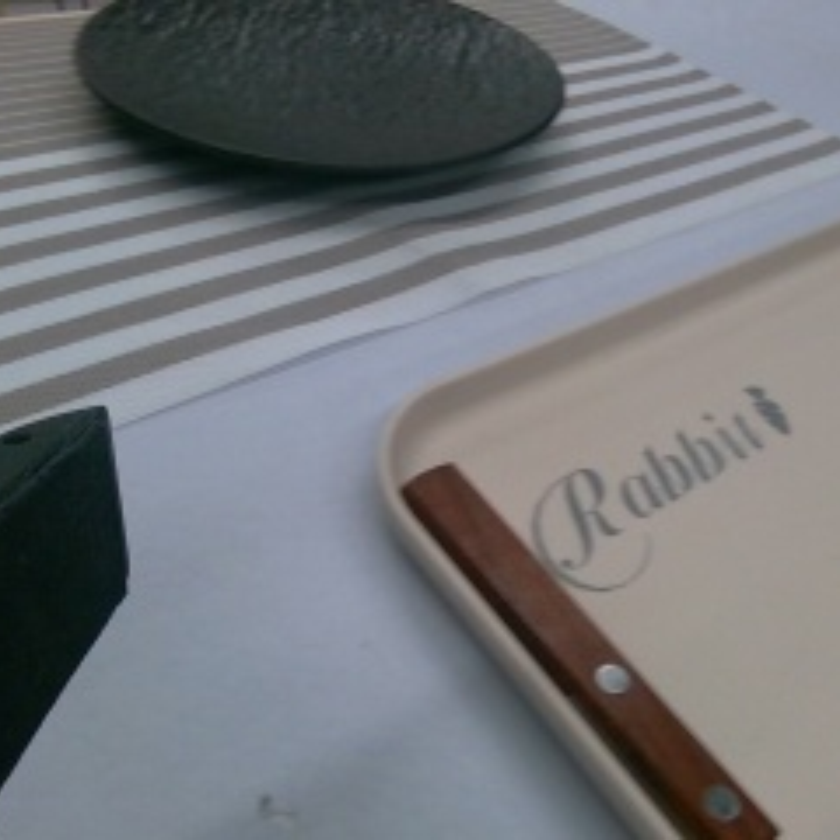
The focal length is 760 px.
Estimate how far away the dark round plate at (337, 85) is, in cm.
31.1
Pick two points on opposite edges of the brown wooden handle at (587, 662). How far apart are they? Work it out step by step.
Actual size: about 1.3 cm
Edges: (561, 686), (608, 644)
Apparent size = sqrt((608 - 561)^2 + (686 - 644)^2) = 63 px
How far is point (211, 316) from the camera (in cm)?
23.1
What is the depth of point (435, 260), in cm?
26.6
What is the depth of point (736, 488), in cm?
20.2
